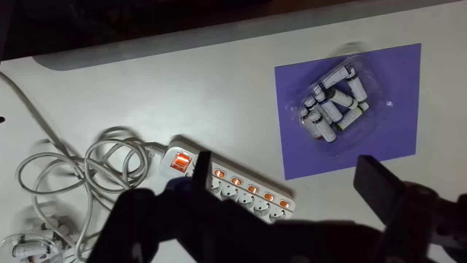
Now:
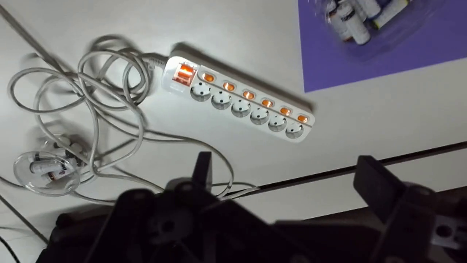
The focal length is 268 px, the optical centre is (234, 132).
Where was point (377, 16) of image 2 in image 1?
[340, 120]
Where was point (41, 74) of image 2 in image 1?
[48, 158]
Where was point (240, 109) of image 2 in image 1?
[229, 193]
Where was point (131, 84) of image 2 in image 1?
[130, 169]
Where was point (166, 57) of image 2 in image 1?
[166, 146]
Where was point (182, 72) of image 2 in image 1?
[179, 160]
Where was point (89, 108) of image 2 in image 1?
[86, 190]
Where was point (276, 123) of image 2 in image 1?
[260, 208]
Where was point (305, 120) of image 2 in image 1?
[286, 206]
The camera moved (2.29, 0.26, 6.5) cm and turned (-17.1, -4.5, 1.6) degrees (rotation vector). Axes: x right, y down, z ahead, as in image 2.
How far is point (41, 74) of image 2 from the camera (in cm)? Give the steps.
Match in image 1: (48, 158)
Lens distortion: small
Corrected for the turn = (48, 158) rotated by (17.1, 4.5, -1.6) degrees = (75, 83)
Shift in x = 75 - 41 = 34 px
Pixels from centre = 75 - 234 = -159 px
Depth = (focal length * move right - pixels from centre * move ahead) / shift = (268 * 2.29 - (-159) * 6.5) / 34 = (613.72 - (-1033.5)) / 34 = 1647.22 / 34 = 48.4 cm
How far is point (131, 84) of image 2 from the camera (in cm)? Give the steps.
Match in image 1: (130, 169)
Lens distortion: small
Corrected for the turn = (130, 169) rotated by (17.1, 4.5, -1.6) degrees = (153, 91)
Shift in x = 153 - 131 = 22 px
Pixels from centre = 153 - 234 = -81 px
Depth = (focal length * move right - pixels from centre * move ahead) / shift = (268 * 2.29 - (-81) * 6.5) / 22 = (613.72 - (-526.5)) / 22 = 1140.22 / 22 = 51.8 cm
